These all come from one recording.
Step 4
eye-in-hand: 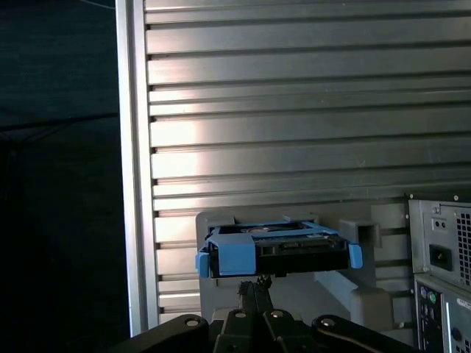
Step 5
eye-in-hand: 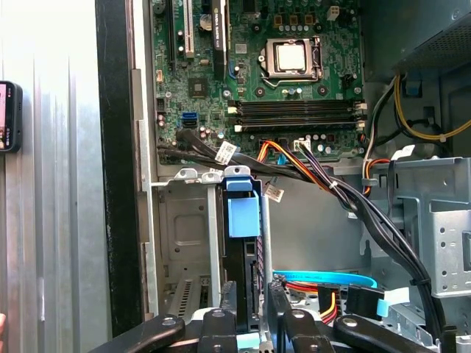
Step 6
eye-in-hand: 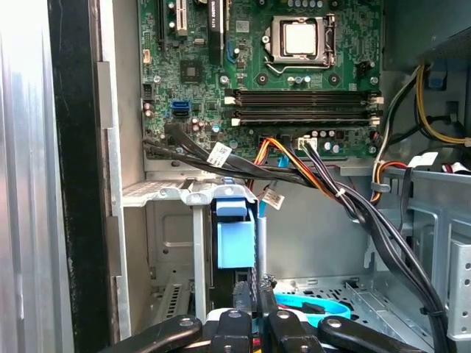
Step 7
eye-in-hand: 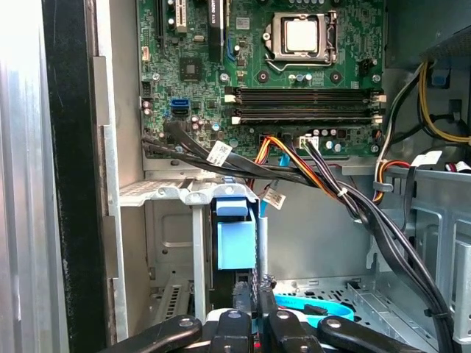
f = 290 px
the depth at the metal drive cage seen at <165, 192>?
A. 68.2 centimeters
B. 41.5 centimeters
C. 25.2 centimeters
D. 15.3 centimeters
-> D
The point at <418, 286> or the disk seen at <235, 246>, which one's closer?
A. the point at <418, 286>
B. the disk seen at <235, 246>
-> B
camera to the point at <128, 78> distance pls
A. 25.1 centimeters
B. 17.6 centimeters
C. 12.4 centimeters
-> A
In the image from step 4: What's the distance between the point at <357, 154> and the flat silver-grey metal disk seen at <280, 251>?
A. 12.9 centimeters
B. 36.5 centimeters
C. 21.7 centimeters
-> C
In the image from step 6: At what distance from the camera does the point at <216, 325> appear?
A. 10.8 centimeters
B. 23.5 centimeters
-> A
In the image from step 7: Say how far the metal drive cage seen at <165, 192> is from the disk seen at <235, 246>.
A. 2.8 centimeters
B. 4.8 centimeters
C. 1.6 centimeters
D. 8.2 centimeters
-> B
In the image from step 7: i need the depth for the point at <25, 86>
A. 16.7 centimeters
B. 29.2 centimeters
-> B
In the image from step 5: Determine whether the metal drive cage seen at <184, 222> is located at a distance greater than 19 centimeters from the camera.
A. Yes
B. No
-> A
